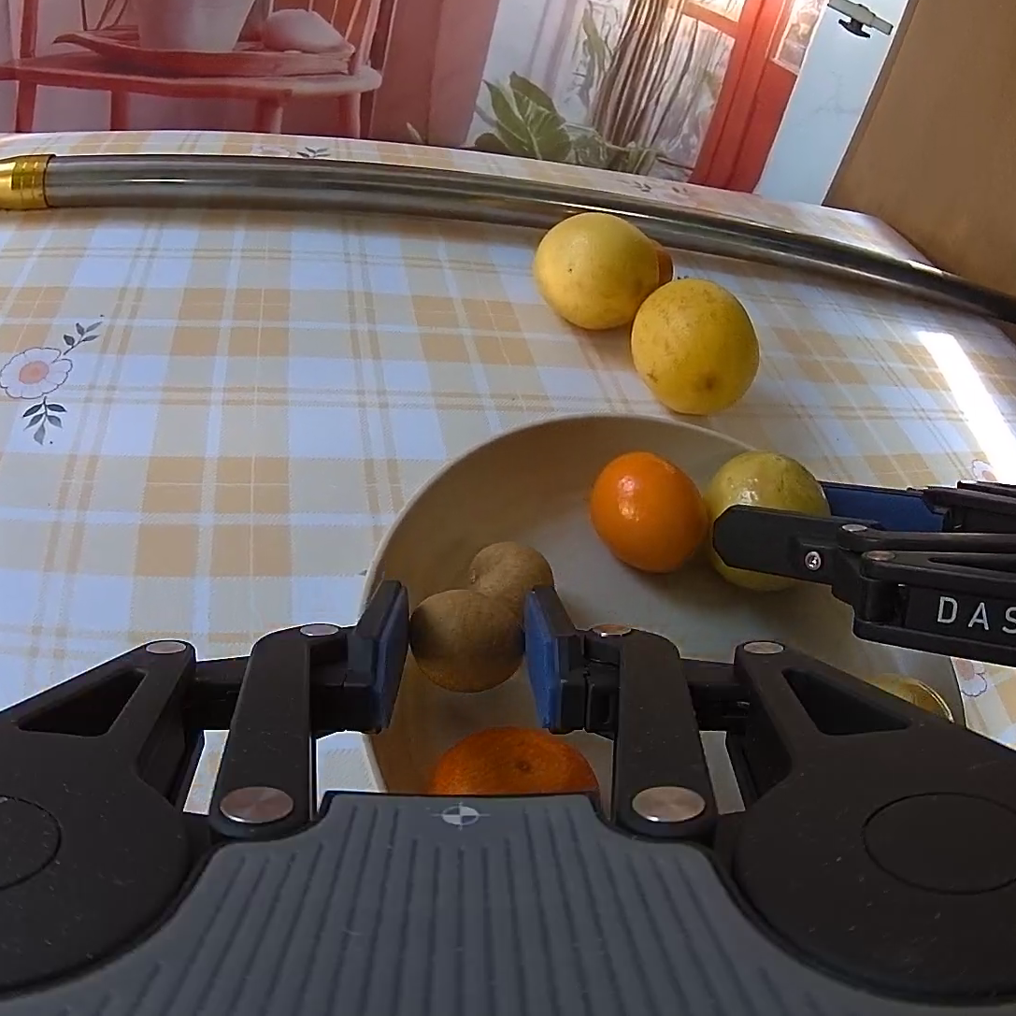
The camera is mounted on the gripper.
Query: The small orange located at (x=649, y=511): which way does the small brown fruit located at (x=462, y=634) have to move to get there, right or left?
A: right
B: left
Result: A
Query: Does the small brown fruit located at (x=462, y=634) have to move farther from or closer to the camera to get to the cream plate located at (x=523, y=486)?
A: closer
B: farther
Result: B
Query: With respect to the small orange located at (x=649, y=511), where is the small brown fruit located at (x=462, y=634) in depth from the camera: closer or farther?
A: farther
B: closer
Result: B
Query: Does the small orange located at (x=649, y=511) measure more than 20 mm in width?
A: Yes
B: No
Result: A
